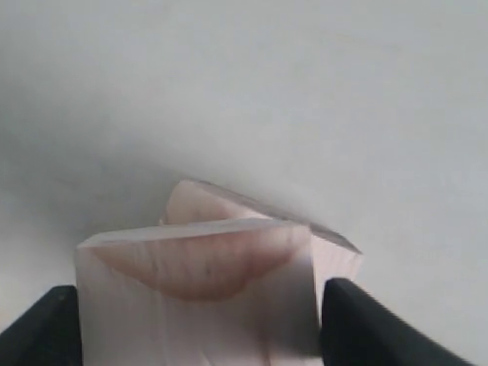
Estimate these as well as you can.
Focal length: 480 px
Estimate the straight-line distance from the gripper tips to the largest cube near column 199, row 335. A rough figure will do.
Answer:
1 centimeter.
